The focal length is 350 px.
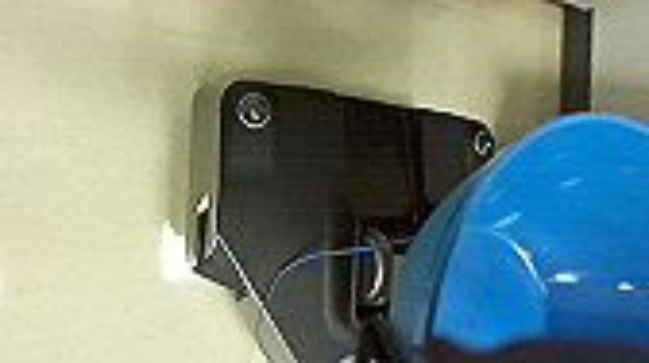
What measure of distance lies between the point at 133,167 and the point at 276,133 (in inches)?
14.93

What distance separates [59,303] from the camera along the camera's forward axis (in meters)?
0.713

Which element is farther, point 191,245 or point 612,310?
point 191,245

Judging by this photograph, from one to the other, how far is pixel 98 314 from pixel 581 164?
87.9 cm

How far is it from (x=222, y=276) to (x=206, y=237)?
0.227ft

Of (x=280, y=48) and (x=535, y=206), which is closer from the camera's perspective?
(x=535, y=206)

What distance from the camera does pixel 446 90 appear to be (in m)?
1.161

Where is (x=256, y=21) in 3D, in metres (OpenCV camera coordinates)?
(-0.166, -0.396, 0.864)

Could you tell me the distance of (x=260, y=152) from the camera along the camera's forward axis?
567mm

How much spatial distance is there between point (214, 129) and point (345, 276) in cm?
32.0

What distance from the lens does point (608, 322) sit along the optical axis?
177mm

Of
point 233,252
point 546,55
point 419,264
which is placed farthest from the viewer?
point 546,55

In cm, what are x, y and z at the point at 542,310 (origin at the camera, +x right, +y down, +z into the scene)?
(11.9, 7.1, 19.1)

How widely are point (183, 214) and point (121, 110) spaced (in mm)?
259

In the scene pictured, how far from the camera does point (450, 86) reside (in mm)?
1168

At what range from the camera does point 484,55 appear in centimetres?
124.5

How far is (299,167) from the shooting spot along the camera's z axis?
59.1 cm

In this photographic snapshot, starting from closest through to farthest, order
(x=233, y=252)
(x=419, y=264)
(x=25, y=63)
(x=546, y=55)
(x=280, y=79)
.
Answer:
(x=419, y=264), (x=233, y=252), (x=25, y=63), (x=280, y=79), (x=546, y=55)

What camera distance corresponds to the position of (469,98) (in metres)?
1.214

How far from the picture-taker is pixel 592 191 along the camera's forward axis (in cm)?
17.2

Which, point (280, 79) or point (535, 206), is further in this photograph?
point (280, 79)

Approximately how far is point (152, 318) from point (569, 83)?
5.537 feet

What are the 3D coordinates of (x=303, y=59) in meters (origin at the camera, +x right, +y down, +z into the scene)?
(-0.056, -0.321, 0.921)
